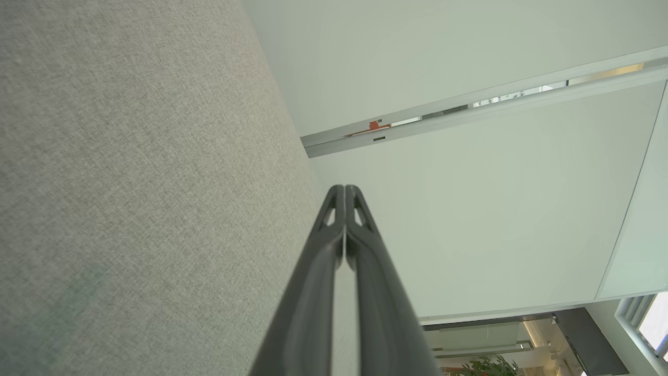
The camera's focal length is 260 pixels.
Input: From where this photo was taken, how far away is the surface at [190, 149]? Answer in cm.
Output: 19.9 cm.
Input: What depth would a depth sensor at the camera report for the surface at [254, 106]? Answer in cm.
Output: 30.5 cm.
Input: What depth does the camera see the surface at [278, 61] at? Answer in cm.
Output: 66.7 cm.
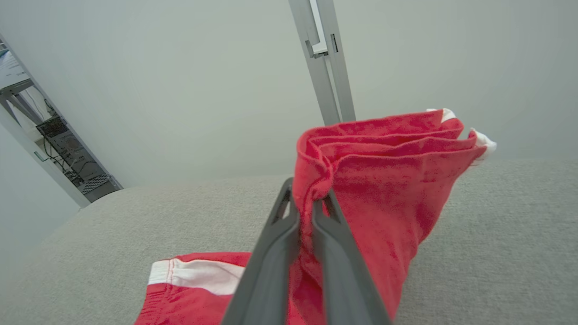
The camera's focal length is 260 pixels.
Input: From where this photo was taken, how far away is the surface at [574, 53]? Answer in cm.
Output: 39.8 cm.
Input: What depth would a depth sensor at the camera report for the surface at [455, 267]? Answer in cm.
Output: 20.6 cm.
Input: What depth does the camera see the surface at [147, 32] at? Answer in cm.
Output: 64.7 cm.
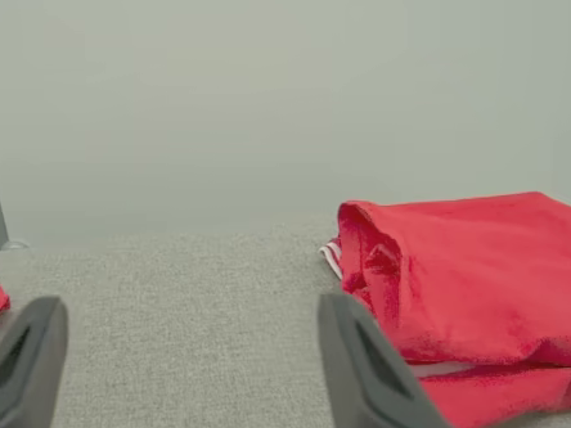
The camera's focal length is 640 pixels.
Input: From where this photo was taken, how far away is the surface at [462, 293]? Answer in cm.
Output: 31.0 cm.
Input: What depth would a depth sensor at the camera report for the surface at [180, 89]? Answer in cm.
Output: 71.2 cm.
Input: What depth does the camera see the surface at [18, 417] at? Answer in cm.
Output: 7.7 cm.
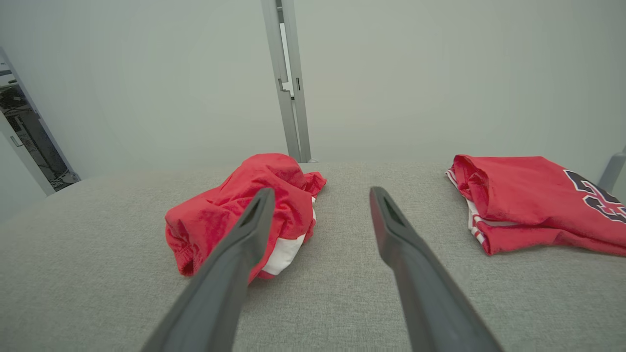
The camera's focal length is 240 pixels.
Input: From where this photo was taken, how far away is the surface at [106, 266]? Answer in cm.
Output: 29.2 cm.
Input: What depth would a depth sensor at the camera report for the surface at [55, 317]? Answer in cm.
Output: 24.1 cm.
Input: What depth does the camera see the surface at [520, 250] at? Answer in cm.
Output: 25.2 cm.
